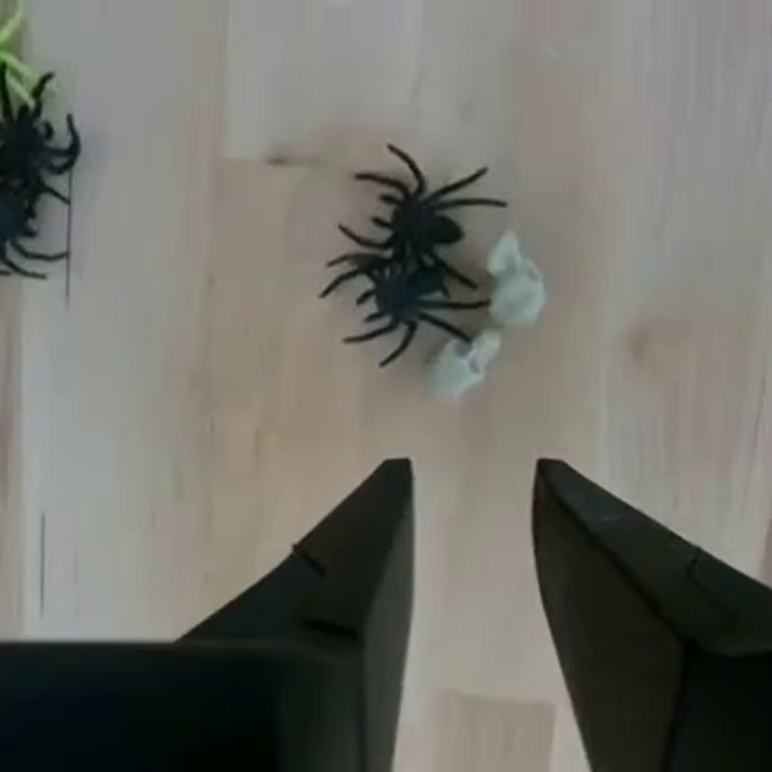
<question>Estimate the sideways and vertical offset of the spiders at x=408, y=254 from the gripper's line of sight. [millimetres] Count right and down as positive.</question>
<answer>-14, -28</answer>
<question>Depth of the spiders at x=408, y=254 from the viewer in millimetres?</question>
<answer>151</answer>
